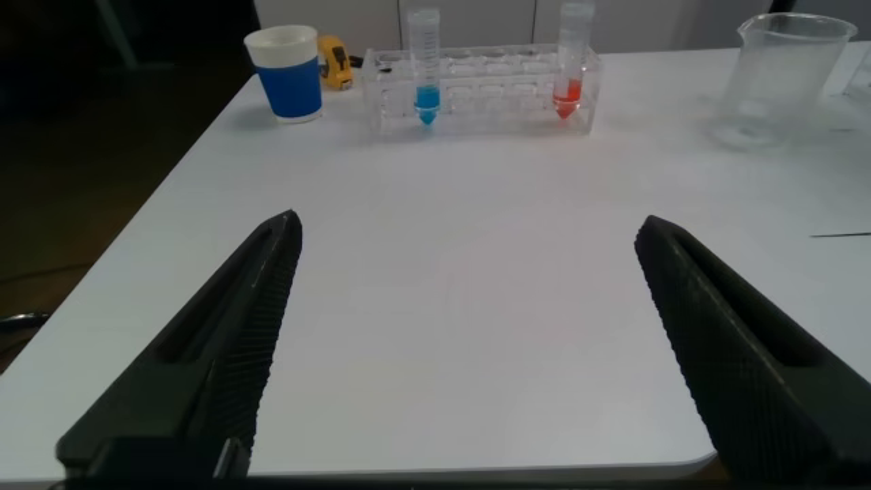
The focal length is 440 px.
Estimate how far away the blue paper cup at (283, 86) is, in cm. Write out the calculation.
Real size ≈ 10.6 cm
Endpoints: (279, 26), (286, 121)
Apparent size = sqrt((286 - 279)^2 + (121 - 26)^2) = 95 px
Distance from the camera = focal length * real size / apparent size = 440 * 10.6 / 95 = 49.1 cm
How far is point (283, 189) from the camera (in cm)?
41.2
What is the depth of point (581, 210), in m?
0.367
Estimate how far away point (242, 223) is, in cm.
37.6
